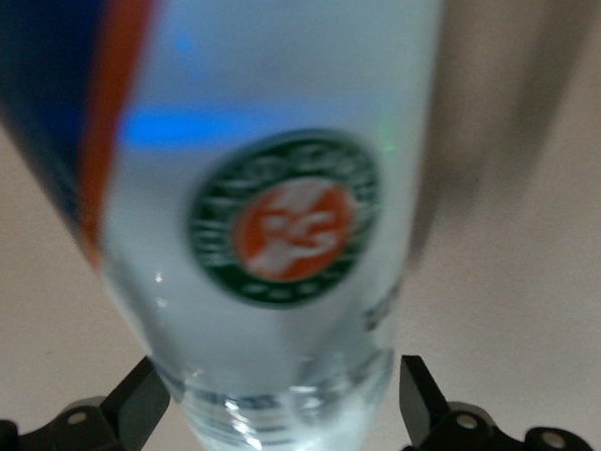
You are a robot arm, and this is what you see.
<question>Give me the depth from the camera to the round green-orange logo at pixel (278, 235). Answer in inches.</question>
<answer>4.3 in.</answer>
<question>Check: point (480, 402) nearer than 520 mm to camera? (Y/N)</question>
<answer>Y.</answer>
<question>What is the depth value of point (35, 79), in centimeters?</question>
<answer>10.4 cm.</answer>
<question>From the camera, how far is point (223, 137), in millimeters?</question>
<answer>97 mm.</answer>
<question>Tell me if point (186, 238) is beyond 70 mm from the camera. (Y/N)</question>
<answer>Y.</answer>
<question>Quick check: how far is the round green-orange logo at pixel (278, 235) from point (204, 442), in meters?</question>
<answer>0.100 m.</answer>
